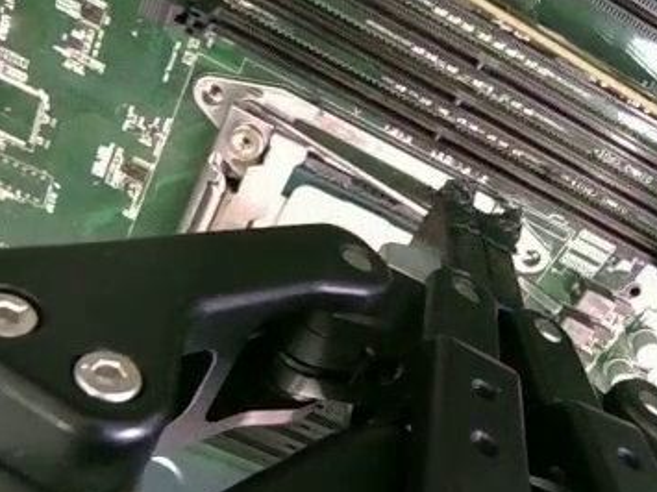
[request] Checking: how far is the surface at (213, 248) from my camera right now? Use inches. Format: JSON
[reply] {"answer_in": 3.9}
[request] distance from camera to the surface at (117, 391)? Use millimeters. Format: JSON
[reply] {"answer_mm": 72}
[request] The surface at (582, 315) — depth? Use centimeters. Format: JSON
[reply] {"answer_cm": 20.0}
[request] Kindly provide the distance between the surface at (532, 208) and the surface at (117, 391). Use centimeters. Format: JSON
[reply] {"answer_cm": 14.2}
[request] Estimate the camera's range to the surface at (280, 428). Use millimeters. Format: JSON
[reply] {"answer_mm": 239}
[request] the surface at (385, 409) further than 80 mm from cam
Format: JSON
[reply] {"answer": true}
